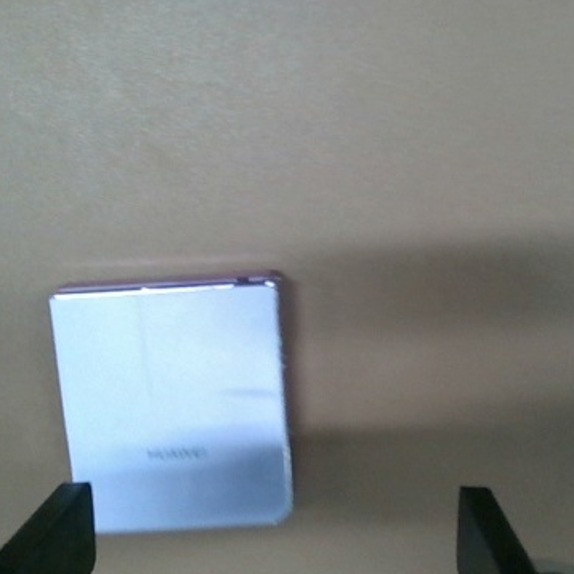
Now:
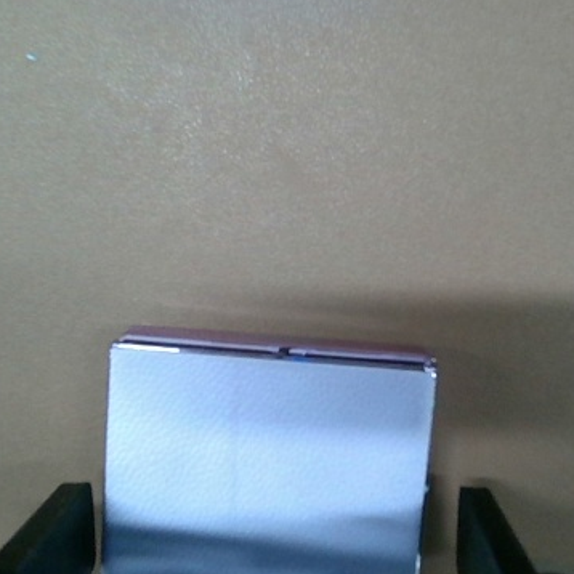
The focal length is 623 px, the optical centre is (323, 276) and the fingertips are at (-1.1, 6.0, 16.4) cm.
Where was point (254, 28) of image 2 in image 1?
[118, 57]
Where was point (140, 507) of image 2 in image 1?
[88, 404]
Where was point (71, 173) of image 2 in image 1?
[4, 180]
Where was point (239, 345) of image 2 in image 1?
[136, 285]
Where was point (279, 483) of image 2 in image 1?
[181, 376]
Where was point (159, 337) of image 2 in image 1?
[81, 287]
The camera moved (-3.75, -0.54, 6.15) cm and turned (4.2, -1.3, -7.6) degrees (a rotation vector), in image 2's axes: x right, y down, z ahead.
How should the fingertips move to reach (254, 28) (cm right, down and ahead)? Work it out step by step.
Same point in image 1: (118, 57)
Lens distortion: small
With the camera's turn undone = (118, 57) rotated by (-4.2, 1.3, 7.6) degrees = (165, 85)
Parallax in x = 165 - 254 = -89 px
Pixels from centre = 165 - 323 = -158 px
Depth = (focal length * move right - pixels from centre * move ahead) / parallax = (623 * (-3.75) - (-158) * 6.15) / (-89) = (-2336.25 - (-971.7)) / (-89) = -1364.55 / (-89) = 15.3 cm
Right of the camera = (x - centre x) * depth / focal length = (254 - 323) * 15.3 / 623 = -1.7 cm
Down from the camera = (y - centre y) * depth / focal length = (28 - 276) * 15.3 / 623 = -6.1 cm
From the fingertips = (right, down, depth) - fingertips = (-1.7, -6.1, 15.3) - (-1.1, 6.0, 16.4) = (-0.6, -12.1, -1.1) cm
If I closed now, would that point be between the fingertips? no
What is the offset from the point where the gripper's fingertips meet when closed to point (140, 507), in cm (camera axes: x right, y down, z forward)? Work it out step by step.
Same point in image 1: (88, 404)
Lens distortion: small
With the camera's turn undone = (88, 404) rotated by (-4.2, 1.3, 7.6) degrees = (82, 419)
Parallax in y = 419 - 507 = -88 px
Pixels from centre = 419 - 276 = 143 px
Depth = (focal length * move down - pixels from centre * move ahead) / parallax = (623 * (-0.54) - 143 * 6.15) / (-88) = (-336.42 - 879.45) / (-88) = -1215.87 / (-88) = 13.8 cm
Right of the camera = (x - centre x) * depth / focal length = (140 - 323) * 13.8 / 623 = -4.1 cm
Down from the camera = (y - centre y) * depth / focal length = (507 - 276) * 13.8 / 623 = 5.1 cm
From the fingertips = (right, down, depth) - fingertips = (-4.1, 5.1, 13.8) - (-1.1, 6.0, 16.4) = (-3.0, -0.9, -2.6) cm
If I closed now, would that point be between the fingertips? maybe
